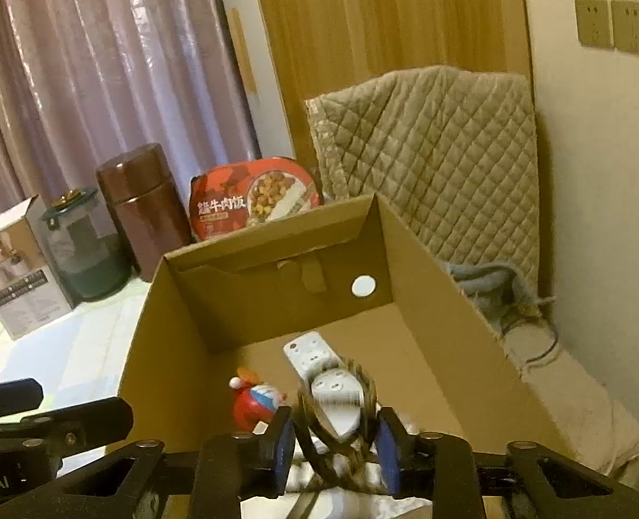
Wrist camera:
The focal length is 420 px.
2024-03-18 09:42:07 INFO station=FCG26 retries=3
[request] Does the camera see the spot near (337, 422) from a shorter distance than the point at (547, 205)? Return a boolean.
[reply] true
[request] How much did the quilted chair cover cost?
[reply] I can't tell its price from the photo.
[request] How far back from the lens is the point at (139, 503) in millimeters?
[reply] 62 mm
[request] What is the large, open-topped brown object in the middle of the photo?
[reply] It is a cardboard box.
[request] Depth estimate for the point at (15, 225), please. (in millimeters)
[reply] 523 mm
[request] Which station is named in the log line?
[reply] FCG26
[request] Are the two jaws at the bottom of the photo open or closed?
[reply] Partly open, around a cable
